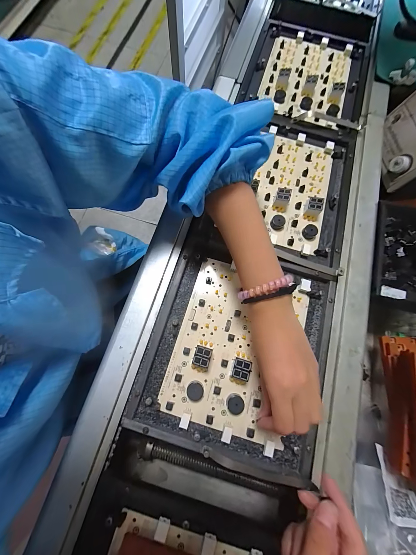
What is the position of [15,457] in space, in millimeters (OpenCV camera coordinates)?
(-175, 164, 202)

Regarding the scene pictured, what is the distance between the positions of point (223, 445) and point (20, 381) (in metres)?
0.23

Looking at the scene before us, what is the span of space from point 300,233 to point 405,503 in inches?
15.15

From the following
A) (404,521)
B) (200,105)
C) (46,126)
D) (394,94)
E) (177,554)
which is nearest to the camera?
(46,126)

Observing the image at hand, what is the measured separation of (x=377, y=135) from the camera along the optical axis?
0.41m

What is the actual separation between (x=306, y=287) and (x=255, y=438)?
21.1cm

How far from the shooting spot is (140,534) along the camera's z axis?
9.73 inches

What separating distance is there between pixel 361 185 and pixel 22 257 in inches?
18.95

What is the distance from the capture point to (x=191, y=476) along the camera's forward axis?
352 millimetres

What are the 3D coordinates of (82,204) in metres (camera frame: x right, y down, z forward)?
(-0.151, -0.087, 0.265)

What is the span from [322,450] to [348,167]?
440mm

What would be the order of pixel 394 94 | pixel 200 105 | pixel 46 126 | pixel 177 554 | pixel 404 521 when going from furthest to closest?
1. pixel 394 94
2. pixel 404 521
3. pixel 177 554
4. pixel 200 105
5. pixel 46 126

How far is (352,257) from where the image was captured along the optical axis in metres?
0.34

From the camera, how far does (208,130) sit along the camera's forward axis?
0.21m

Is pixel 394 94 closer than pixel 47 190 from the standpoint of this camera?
No

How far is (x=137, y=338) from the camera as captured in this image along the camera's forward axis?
11.78 inches

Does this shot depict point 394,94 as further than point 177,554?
Yes

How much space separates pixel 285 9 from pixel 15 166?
74.6 centimetres

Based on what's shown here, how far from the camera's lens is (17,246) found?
6.76 inches

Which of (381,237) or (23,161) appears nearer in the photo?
(23,161)

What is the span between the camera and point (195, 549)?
24.4 centimetres

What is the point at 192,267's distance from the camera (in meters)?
0.34

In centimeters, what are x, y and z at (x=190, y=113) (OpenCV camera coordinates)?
(-1.7, -16.2, 21.8)
